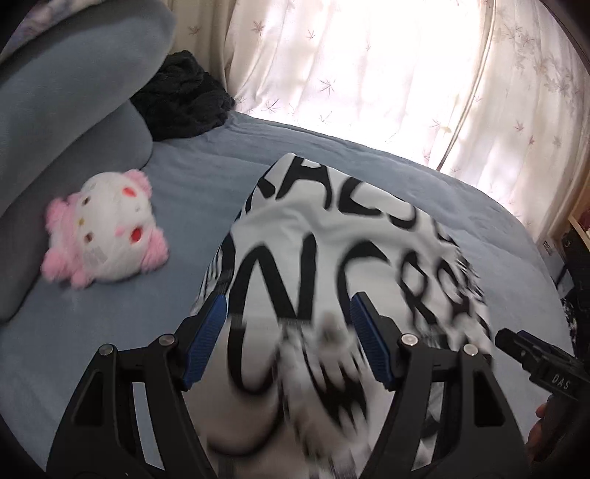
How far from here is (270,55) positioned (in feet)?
2.685

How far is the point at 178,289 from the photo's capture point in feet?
1.051

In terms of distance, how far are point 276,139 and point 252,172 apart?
0.283m

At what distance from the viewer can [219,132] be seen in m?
0.777

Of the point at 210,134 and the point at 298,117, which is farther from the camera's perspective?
the point at 298,117

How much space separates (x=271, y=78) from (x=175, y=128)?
0.561 meters

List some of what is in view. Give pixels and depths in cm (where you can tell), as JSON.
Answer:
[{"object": "pillow", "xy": [66, 111]}, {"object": "pink plush", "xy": [105, 241], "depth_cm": 24.9}, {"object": "dark knit", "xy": [182, 98], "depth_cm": 67.9}]

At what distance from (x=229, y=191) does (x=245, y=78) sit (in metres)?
0.740

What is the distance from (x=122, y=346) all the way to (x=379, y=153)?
3.424 feet

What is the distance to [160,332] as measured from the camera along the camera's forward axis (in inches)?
10.29

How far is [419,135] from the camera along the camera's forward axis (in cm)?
93.4

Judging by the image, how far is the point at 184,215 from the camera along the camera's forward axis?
1.446ft

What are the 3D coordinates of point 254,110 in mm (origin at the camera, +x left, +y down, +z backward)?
(196, -651, -1039)

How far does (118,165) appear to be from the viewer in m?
0.423

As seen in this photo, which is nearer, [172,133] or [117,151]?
[117,151]

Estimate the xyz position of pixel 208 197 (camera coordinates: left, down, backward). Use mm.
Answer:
(196, -88, -497)

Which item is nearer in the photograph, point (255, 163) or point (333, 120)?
point (255, 163)

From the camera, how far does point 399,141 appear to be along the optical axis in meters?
0.986
